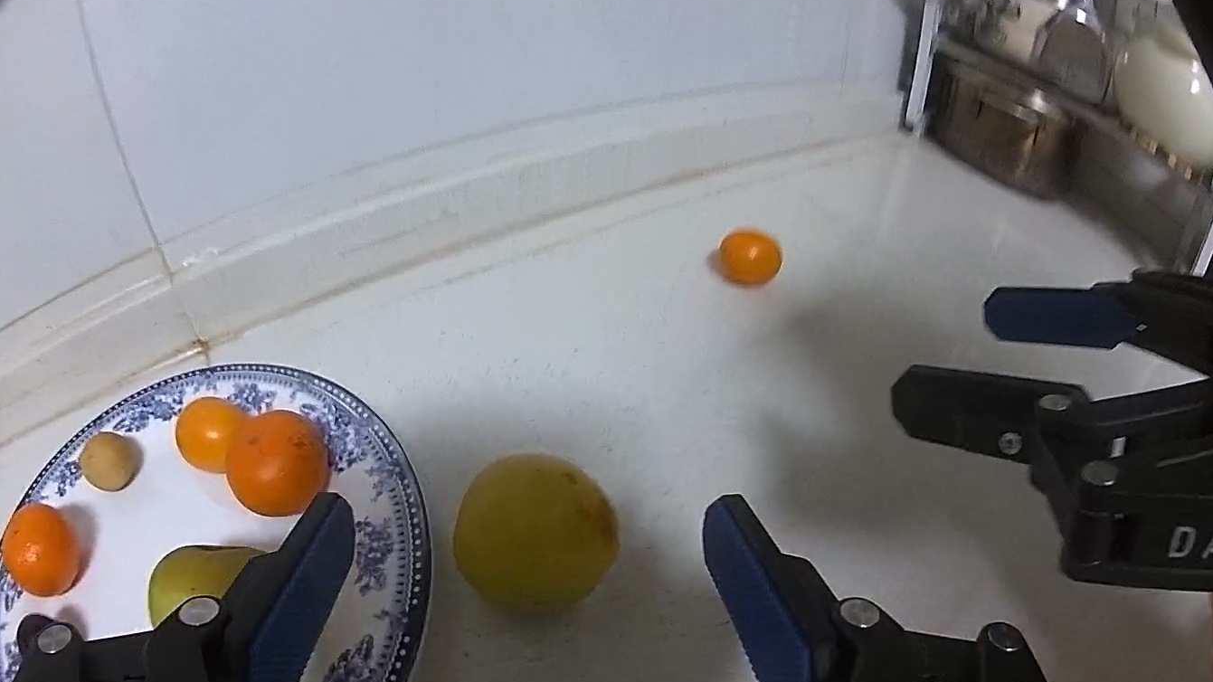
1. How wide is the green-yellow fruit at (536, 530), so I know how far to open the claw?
Around 4.6 centimeters
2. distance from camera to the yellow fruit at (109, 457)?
Around 19.3 centimeters
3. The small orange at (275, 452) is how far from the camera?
Around 17.9 centimeters
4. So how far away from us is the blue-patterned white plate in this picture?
Around 14.0 centimeters
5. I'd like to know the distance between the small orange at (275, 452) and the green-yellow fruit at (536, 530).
Around 9.8 centimeters
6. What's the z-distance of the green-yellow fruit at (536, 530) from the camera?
Around 14.3 centimeters
